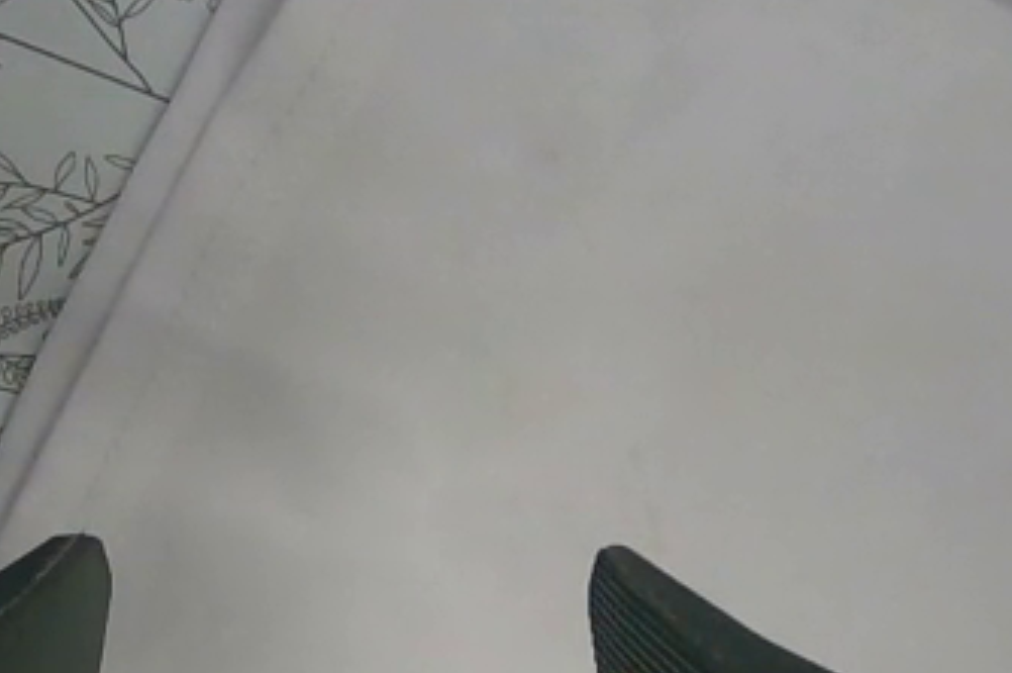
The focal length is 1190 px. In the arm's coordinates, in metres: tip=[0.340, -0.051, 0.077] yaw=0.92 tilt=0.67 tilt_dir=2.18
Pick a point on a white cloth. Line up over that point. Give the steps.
White cloth: pixel (619, 204)
Spot straight below the gripper: (257, 444)
Offset right in the image ≈ 0.065 m
Offset up in the image ≈ 0.040 m
Image right, in the arm's axes = (cos(yaw), sin(yaw)) = (cos(0.92), sin(0.92)) = (0.606, 0.796)
Image up, in the arm's axes = (-sin(yaw), cos(yaw)) = (-0.796, 0.606)
Move = offset right * image right + offset up * image up = 0.065 * (0.606, 0.796) + 0.040 * (-0.796, 0.606) = (0.008, 0.076) m
New position = tip + move = (0.340, -0.051) + (0.008, 0.076) = (0.348, 0.025) m
Distance to move = sqrt(0.008^2 + 0.076^2) = 0.076 m
Lined up before moving (within 0.02 m)? 0.076 >= 0.02, so no
